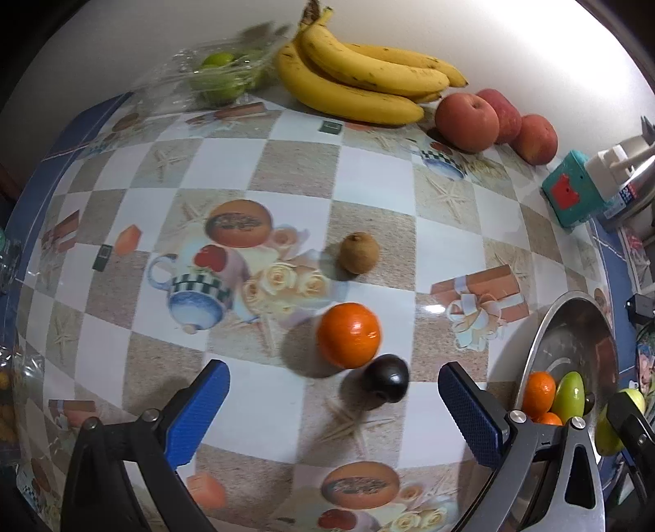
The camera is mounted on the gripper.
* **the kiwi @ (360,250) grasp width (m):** 0.024
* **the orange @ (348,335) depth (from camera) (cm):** 12.6
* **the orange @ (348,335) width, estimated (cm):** 3.3
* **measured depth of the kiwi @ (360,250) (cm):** 14.9
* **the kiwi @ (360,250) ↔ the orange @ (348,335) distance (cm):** 5.3
